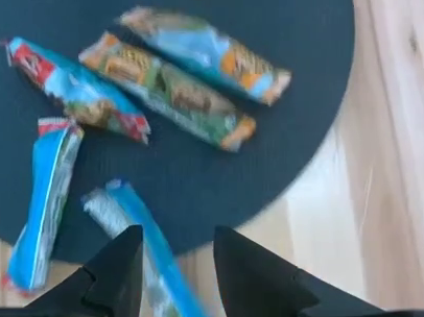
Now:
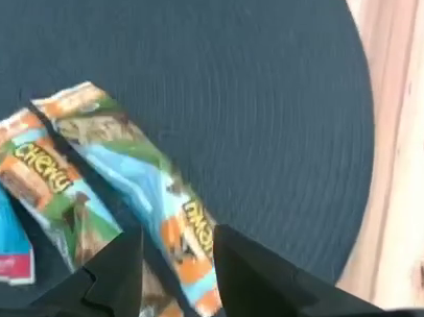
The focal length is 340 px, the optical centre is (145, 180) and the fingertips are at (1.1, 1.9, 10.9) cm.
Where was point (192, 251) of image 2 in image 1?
[246, 69]
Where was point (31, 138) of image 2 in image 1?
[118, 47]
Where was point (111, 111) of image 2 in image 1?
[161, 11]
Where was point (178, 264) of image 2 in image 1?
[238, 81]
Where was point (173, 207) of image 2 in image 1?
[224, 48]
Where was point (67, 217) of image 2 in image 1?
[158, 81]
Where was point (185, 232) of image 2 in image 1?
[237, 58]
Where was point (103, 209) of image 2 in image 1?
[179, 70]
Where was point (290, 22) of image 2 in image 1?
out of view
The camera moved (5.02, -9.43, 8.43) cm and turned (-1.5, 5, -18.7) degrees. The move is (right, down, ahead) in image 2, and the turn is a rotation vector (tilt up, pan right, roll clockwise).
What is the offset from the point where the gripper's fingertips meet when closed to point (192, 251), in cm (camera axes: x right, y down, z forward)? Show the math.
Match in image 1: (246, 69)
Lens distortion: small
Without the rotation = (246, 69) rotated by (1.5, -5, 18.7) degrees = (246, 95)
Disparity in y = 95 - 251 = -156 px
Pixels from centre = 95 - 180 = -85 px
Depth = (focal length · move down - pixels from centre · move ahead) / disparity = (340 · (-9.43) - (-85) · 8.43) / (-156) = (-3206.2 - (-716.55)) / (-156) = -2489.65 / (-156) = 16.0 cm
Right of the camera = (x - centre x) · depth / focal length = (192 - 145) · 16.0 / 340 = 2.2 cm
Down from the camera = (y - centre y) · depth / focal length = (251 - 180) · 16.0 / 340 = 3.3 cm
From the fingertips = (right, down, depth) - fingertips = (2.2, 3.3, 16.0) - (1.1, 1.9, 10.9) = (1.1, 1.4, 5.1) cm
Between the fingers? no
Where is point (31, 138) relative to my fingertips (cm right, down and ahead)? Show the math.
Match in image 1: (118, 47)
Lens distortion: small
Without the rotation = (118, 47) rotated by (1.5, -5, 18.7) degrees = (134, 30)
Disparity in y = 30 - 138 = -108 px
Pixels from centre = 30 - 180 = -150 px
Depth = (focal length · move down - pixels from centre · move ahead) / disparity = (340 · (-9.43) - (-150) · 8.43) / (-108) = (-3206.2 - (-1264.5)) / (-108) = -1941.7 / (-108) = 18.0 cm
Right of the camera = (x - centre x) · depth / focal length = (31 - 145) · 18.0 / 340 = -6.0 cm
Down from the camera = (y - centre y) · depth / focal length = (138 - 180) · 18.0 / 340 = -2.2 cm
From the fingertips = (right, down, depth) - fingertips = (-6.0, -2.2, 18.0) - (1.1, 1.9, 10.9) = (-7.1, -4.1, 7.1) cm
Between the fingers? no
